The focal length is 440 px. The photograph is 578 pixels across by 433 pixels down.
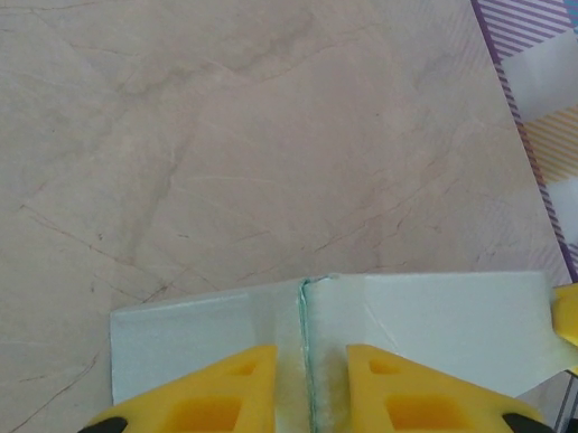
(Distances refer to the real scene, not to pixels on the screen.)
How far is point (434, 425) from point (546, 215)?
0.522m

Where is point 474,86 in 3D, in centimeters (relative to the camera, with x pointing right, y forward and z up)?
(19.3, 44.4, 13.5)

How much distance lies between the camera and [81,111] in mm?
171

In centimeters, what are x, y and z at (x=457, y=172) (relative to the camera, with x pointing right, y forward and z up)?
(14.6, 37.5, 3.8)

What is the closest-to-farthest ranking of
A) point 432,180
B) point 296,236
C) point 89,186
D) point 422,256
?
point 89,186 < point 296,236 < point 422,256 < point 432,180

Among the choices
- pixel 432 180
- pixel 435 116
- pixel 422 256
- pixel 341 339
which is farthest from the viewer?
pixel 435 116

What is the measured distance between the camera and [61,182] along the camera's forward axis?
0.528 feet

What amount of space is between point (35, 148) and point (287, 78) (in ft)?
0.466

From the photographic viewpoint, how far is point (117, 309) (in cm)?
16.5

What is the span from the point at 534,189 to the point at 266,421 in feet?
1.738

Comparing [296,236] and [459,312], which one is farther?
[296,236]

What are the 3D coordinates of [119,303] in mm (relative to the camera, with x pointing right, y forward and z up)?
(-63, 166, -32)

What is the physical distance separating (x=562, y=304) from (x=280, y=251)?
5.05 inches

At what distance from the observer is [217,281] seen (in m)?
0.196

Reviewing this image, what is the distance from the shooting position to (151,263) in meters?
0.177

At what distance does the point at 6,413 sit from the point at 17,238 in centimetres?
5.4

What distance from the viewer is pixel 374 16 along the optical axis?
0.337 metres

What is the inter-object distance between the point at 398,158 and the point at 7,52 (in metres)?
0.240

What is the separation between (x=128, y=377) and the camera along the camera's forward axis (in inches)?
6.00

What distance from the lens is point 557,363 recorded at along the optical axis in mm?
179

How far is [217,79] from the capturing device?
219 millimetres

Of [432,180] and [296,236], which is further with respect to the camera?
[432,180]

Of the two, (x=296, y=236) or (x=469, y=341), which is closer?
(x=469, y=341)
